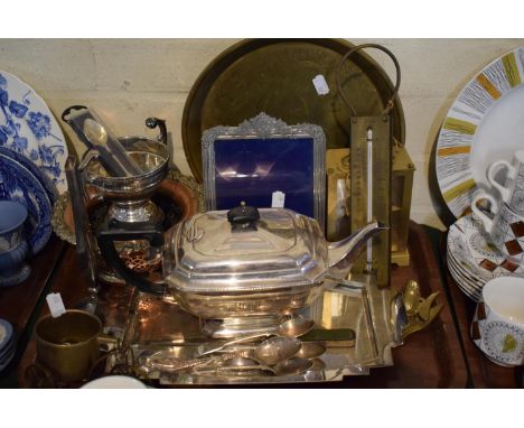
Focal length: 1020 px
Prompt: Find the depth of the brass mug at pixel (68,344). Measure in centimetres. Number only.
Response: 109.3

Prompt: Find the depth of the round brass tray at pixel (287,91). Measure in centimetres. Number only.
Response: 127.0

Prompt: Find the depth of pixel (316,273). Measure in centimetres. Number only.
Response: 109.5

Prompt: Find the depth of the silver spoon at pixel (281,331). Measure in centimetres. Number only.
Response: 113.6

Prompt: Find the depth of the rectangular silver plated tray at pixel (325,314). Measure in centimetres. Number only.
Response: 117.7

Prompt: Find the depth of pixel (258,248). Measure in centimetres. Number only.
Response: 109.5

